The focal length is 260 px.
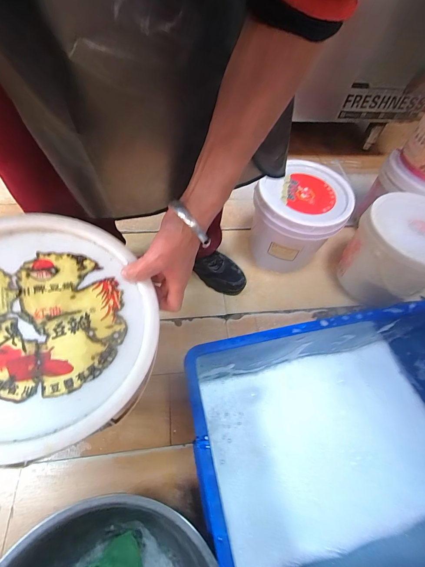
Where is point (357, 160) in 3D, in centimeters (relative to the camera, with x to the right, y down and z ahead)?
(66.2, -56.0, 117.7)

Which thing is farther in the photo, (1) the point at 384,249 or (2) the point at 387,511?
(1) the point at 384,249

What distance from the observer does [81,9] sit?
30.5 cm

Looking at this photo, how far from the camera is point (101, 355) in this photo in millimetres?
276

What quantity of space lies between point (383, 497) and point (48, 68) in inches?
32.64

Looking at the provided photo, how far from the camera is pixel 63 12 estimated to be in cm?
29.8

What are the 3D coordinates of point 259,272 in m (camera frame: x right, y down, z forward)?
(0.144, -0.033, 0.794)

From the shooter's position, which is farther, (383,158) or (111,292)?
(383,158)

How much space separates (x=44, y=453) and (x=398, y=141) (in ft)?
5.403

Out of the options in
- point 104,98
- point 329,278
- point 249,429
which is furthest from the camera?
point 329,278

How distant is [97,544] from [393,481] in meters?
0.545

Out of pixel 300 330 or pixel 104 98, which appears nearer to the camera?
pixel 104 98

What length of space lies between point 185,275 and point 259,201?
41.3cm

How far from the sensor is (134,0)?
1.054 feet

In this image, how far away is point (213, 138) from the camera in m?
0.282

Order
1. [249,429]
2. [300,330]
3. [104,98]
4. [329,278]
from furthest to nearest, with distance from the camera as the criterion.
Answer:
[329,278] → [249,429] → [300,330] → [104,98]

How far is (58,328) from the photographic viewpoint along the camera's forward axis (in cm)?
27.0

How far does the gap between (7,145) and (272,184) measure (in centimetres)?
52.9

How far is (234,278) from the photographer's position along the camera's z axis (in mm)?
725

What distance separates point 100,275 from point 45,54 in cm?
25.3

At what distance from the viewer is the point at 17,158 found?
0.382 meters

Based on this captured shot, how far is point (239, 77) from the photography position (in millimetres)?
254

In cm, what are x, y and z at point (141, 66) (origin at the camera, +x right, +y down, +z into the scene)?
(-9.9, -30.3, 36.1)
